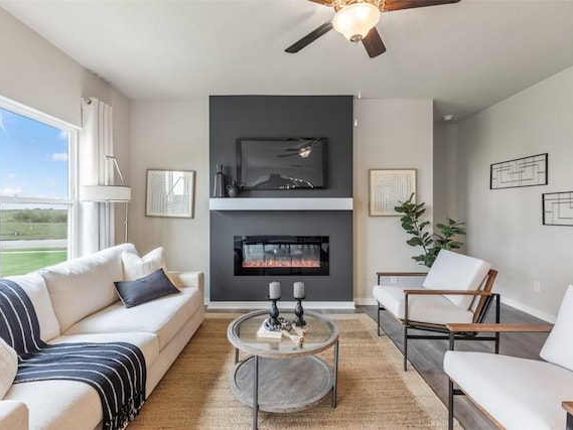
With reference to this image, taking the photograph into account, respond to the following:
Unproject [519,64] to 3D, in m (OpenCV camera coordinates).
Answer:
(2.41, -1.55, 3.00)

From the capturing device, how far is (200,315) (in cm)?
300

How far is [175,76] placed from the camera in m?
3.17

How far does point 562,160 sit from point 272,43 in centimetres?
337

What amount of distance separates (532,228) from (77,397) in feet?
15.1

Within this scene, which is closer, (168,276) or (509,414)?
(509,414)

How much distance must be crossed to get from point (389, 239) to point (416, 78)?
201 cm

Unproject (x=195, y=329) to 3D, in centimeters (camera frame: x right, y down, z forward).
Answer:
(-92, 116, 287)

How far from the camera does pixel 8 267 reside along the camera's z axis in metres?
2.29

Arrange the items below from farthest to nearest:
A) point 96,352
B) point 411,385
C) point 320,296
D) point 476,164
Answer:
point 476,164 > point 320,296 > point 411,385 > point 96,352

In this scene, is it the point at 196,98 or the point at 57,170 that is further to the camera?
the point at 196,98

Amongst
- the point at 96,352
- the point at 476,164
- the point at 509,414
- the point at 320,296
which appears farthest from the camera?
the point at 476,164

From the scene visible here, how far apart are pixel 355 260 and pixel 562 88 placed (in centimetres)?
298

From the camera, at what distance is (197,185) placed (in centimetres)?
390

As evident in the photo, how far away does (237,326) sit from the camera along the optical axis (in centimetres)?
201

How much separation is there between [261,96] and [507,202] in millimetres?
3613

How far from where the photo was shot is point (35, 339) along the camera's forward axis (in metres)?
1.67

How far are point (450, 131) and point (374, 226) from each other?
2.59m

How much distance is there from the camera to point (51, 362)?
1512 millimetres

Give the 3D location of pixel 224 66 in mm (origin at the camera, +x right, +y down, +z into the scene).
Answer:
(-658, -1551, 2970)

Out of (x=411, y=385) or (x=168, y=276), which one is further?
(x=168, y=276)

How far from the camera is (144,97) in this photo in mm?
3786

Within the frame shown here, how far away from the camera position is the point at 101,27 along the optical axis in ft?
7.63
